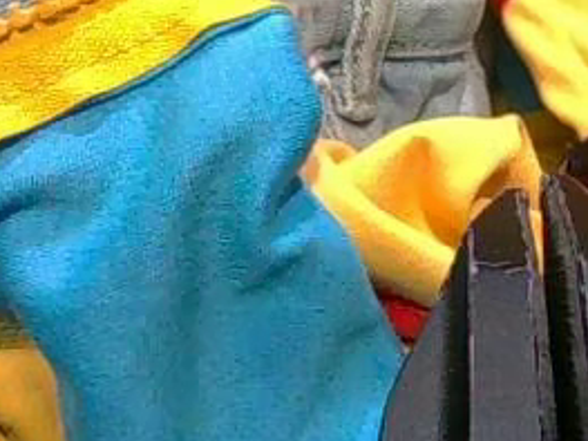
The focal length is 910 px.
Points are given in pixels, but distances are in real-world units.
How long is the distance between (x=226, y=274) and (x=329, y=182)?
2.3 centimetres

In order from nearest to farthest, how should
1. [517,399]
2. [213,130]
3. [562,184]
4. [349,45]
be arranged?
[517,399]
[562,184]
[213,130]
[349,45]

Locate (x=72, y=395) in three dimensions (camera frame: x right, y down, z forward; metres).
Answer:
(-0.031, 0.024, 0.138)

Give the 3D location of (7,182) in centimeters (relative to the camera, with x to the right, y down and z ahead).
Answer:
(-4.0, -0.6, 13.5)

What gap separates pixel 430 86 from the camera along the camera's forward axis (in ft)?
0.703

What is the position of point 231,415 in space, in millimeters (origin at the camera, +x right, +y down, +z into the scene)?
(-9, 27, 138)

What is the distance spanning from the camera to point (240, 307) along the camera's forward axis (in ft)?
0.452

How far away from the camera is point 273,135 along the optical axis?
13.5 centimetres

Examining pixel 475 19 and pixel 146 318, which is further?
pixel 475 19

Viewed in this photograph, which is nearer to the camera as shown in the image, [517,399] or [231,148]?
[517,399]

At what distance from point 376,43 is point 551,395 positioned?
0.435 ft

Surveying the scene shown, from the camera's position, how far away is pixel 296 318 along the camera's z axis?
138 mm

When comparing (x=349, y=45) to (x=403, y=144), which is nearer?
(x=403, y=144)

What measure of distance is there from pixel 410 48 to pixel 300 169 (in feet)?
0.248

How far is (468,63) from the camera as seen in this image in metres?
0.220

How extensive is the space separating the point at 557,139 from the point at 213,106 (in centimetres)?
12.2

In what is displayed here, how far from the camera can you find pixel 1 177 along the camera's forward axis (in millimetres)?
135

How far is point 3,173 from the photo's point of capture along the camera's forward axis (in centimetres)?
13.6

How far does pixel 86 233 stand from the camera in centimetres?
13.4

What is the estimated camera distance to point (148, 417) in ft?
0.447

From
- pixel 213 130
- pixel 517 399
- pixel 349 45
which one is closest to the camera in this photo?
pixel 517 399
